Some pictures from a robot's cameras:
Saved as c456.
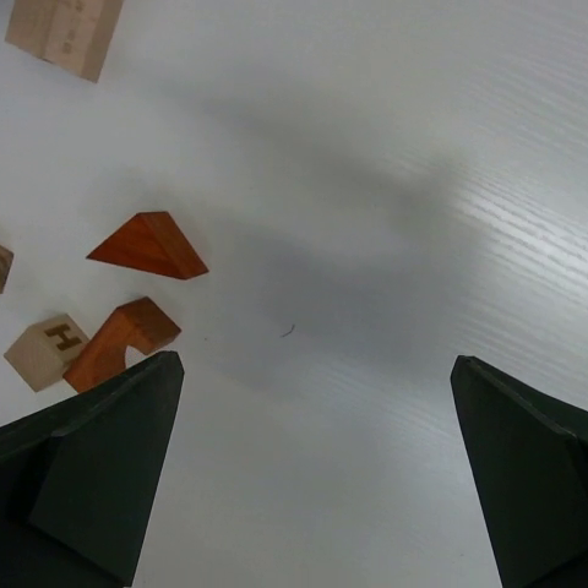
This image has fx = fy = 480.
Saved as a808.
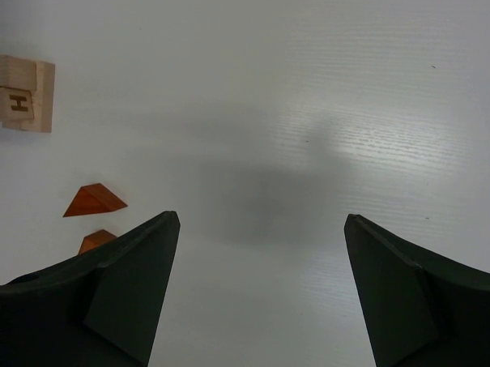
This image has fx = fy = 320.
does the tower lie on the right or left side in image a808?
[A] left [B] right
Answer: [A] left
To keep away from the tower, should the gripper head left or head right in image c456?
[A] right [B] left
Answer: [A] right
